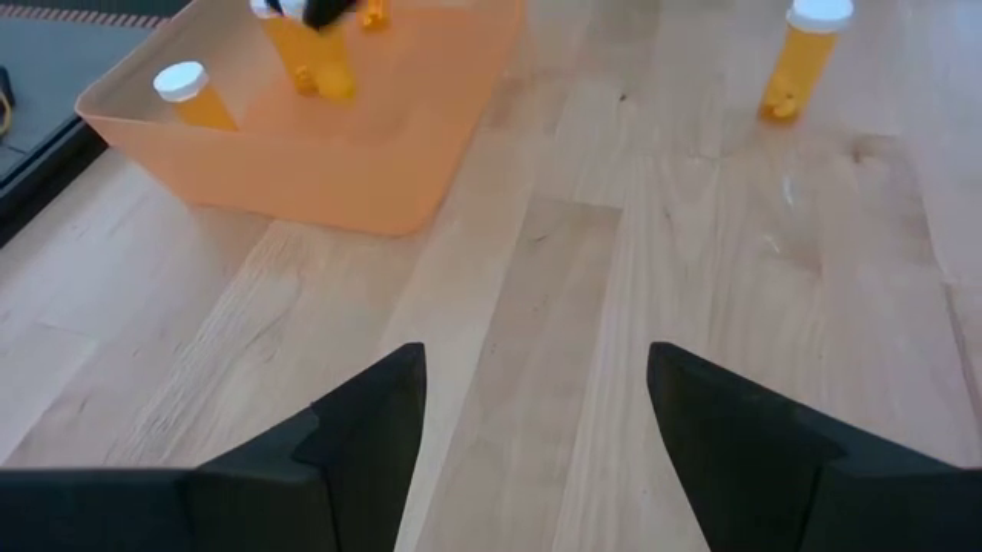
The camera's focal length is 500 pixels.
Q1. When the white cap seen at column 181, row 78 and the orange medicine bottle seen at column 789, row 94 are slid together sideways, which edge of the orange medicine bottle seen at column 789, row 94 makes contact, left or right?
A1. Left

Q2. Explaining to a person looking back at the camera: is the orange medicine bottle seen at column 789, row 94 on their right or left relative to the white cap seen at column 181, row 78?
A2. Left

